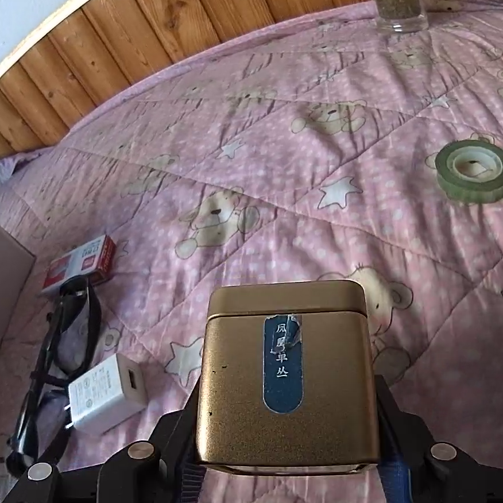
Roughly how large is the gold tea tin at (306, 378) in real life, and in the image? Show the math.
Physical size ≈ 4.4 cm
Opposite edges: (200, 385), (373, 374)
Size in pixels = √((373 - 200)² + (385 - 374)²) = 173 px
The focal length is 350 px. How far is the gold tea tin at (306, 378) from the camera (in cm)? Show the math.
Distance = focal length · physical size / size in pixels = 350 · 4.4 / 173 = 8.9 cm
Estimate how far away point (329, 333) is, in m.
0.090
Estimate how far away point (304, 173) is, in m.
0.226
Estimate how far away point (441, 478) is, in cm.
6.7
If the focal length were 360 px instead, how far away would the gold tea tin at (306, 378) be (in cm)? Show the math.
Distance = focal length · physical size / size in pixels = 360 · 4.4 / 173 = 9.2 cm
